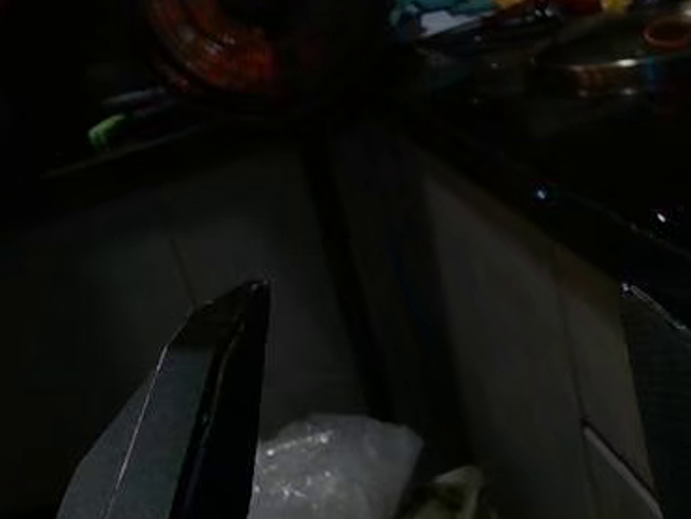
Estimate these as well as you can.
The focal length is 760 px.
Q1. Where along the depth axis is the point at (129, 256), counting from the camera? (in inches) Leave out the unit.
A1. 40.6

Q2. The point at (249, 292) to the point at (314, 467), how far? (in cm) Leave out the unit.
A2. 82.2

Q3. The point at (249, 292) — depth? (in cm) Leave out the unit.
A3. 10.2

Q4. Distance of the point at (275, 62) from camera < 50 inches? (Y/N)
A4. Y.

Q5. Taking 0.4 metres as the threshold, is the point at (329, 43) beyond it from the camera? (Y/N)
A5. Y.

